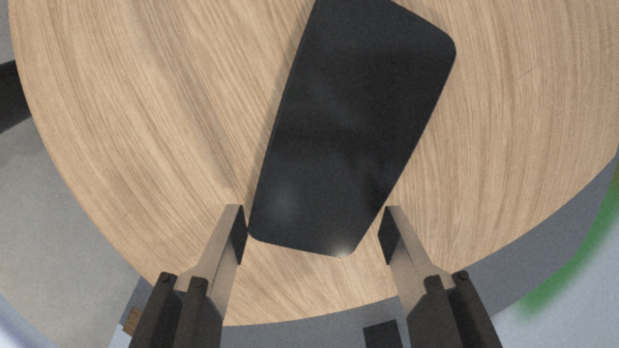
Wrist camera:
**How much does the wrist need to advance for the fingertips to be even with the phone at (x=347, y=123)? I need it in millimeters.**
9 millimeters

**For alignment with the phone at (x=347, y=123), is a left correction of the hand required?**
No

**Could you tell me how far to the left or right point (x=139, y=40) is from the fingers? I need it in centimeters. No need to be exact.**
Left by 9 centimeters

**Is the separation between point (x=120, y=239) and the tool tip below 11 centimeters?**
No

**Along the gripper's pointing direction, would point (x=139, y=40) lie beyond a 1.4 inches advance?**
No

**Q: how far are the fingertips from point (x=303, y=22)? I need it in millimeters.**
102 millimeters

